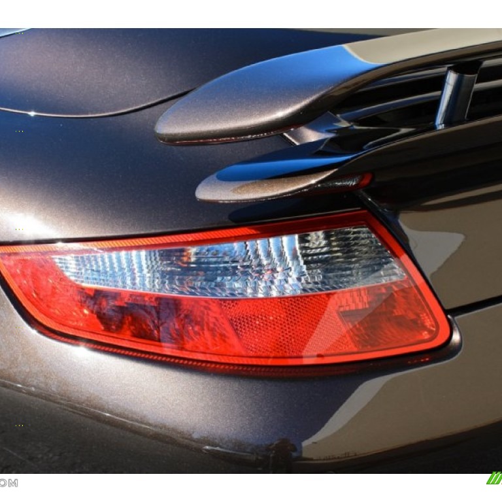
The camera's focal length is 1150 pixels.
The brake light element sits 1132 mm from the camera.
